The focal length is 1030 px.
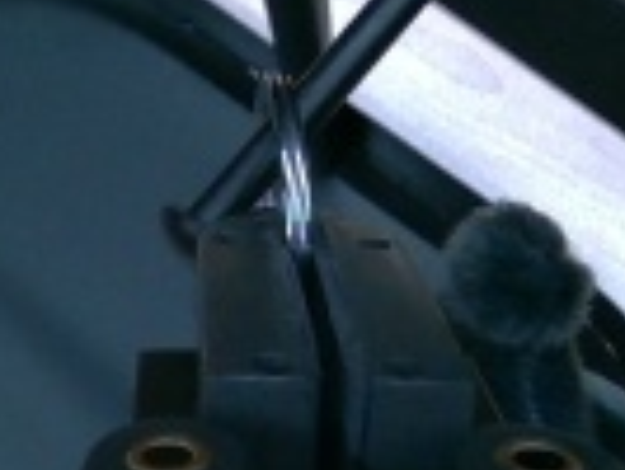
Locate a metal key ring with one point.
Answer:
(289, 171)

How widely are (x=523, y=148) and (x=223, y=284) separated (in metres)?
0.217

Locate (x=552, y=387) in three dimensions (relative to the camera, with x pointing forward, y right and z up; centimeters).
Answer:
(11.9, 2.7, -1.7)

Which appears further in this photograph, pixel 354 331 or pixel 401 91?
pixel 401 91

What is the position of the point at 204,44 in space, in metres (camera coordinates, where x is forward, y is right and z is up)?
(0.301, -0.032, 0.056)

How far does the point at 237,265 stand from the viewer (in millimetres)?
98

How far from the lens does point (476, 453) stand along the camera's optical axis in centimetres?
7.6

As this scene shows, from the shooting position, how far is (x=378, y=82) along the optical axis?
30.4 centimetres

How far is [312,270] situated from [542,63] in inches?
1.40

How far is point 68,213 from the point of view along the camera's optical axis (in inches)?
11.56

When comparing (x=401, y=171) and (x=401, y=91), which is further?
(x=401, y=91)

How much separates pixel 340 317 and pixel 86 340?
208mm

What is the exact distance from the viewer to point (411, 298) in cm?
9.1

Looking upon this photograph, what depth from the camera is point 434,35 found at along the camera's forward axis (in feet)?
1.007

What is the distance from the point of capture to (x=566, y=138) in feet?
0.979

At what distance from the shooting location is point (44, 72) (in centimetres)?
30.3
